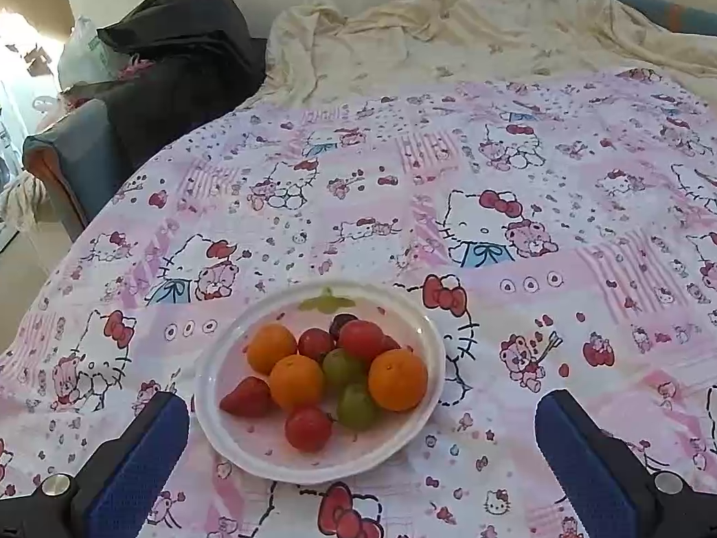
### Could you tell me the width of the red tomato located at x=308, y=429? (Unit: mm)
33 millimeters wide.

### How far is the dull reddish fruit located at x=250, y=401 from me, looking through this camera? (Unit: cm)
Somewhere near 31.1 centimeters.

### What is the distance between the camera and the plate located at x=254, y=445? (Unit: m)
Roughly 0.292 meters from the viewpoint.

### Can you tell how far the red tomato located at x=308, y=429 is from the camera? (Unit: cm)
Roughly 28.5 centimeters.

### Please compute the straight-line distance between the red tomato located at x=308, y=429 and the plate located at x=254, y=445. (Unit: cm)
Around 4.6 centimeters.

